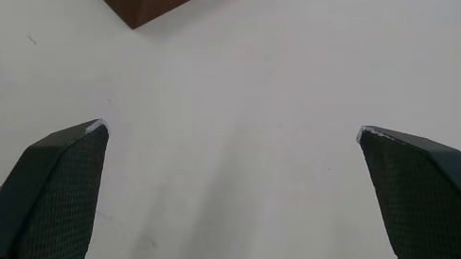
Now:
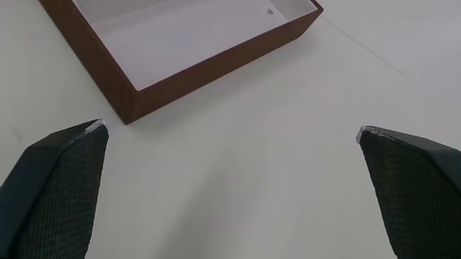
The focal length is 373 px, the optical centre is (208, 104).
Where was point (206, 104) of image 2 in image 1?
[205, 10]
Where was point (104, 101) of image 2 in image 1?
[109, 10]
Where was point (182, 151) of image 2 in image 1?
[189, 50]
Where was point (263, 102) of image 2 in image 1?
[257, 8]
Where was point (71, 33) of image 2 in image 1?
out of view
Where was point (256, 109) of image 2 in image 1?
[251, 13]
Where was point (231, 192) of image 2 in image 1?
[239, 83]
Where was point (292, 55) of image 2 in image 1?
out of view
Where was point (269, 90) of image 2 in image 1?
out of view
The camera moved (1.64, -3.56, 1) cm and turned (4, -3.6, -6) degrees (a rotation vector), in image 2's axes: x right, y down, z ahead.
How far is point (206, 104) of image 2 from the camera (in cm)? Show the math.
In image 1: (205, 10)
Lens distortion: small
With the camera's turn undone = (205, 10) rotated by (-4, 3.6, 6) degrees = (237, 38)
Disparity in y = 38 - 104 = -66 px
Pixels from centre = 38 - 104 = -66 px
Depth = (focal length * move down - pixels from centre * move ahead) / disparity = (373 * (-3.56) - (-66) * 1) / (-66) = (-1327.88 - (-66)) / (-66) = -1261.88 / (-66) = 19.1 cm
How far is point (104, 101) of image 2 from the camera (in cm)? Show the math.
In image 1: (109, 10)
Lens distortion: small
With the camera's turn undone = (109, 10) rotated by (-4, 3.6, 6) degrees = (144, 30)
Disparity in y = 30 - 101 = -71 px
Pixels from centre = 30 - 104 = -74 px
Depth = (focal length * move down - pixels from centre * move ahead) / disparity = (373 * (-3.56) - (-74) * 1) / (-71) = (-1327.88 - (-74)) / (-71) = -1253.88 / (-71) = 17.7 cm
